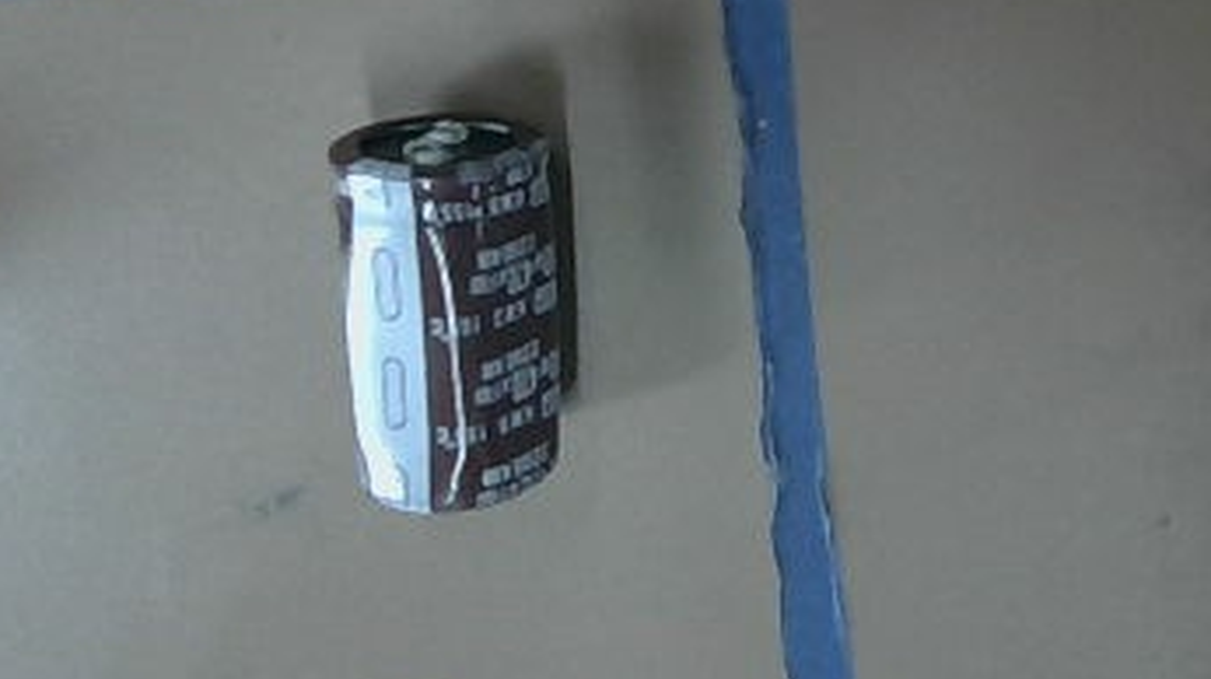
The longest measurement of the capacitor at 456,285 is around 5.5 centimeters.
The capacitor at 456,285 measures 2.9 centimeters across.
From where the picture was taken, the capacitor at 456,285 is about 21.8 centimeters away.
